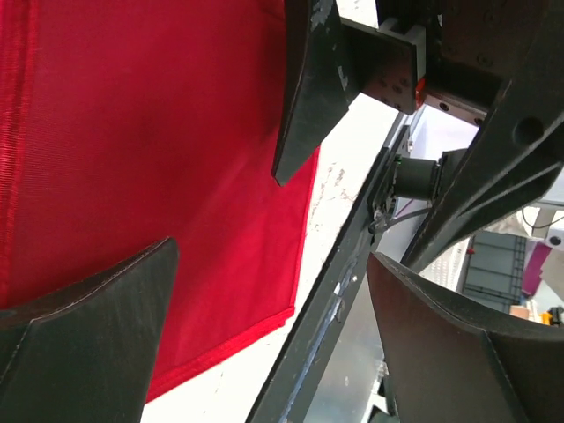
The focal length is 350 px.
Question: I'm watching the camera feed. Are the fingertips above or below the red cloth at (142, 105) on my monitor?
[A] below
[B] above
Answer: A

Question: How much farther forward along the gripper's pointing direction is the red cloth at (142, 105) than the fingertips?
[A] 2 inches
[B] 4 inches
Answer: A

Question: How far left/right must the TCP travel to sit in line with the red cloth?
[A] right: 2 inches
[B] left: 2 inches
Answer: B

